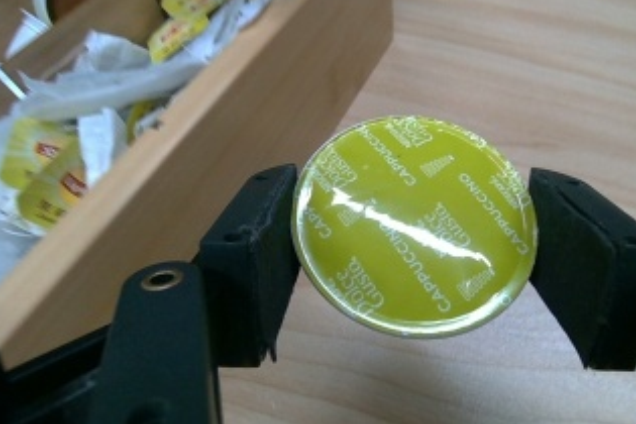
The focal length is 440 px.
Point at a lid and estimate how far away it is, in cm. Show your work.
Position in the image: (414, 231)
Opposite edges: (293, 227), (536, 227)
Size in pixels = 536 - 293 = 243 px
Actual size ≈ 4.7 cm
Depth = focal length × actual size / size in pixels = 440 × 4.7 / 243 = 8.5 cm
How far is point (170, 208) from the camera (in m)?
0.127
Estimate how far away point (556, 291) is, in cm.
8.2
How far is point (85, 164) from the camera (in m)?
0.129
